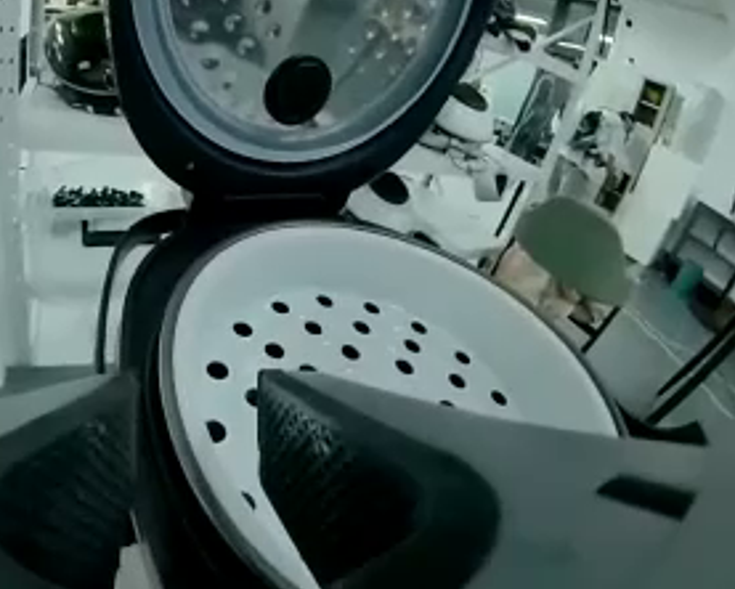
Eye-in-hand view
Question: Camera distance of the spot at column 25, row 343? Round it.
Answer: It's roughly 88 centimeters from the lens.

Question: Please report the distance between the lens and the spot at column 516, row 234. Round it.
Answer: 160 centimeters, roughly.

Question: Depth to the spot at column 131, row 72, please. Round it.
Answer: Its depth is about 15 centimeters.

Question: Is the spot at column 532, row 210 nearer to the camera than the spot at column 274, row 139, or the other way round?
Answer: It's the spot at column 274, row 139.

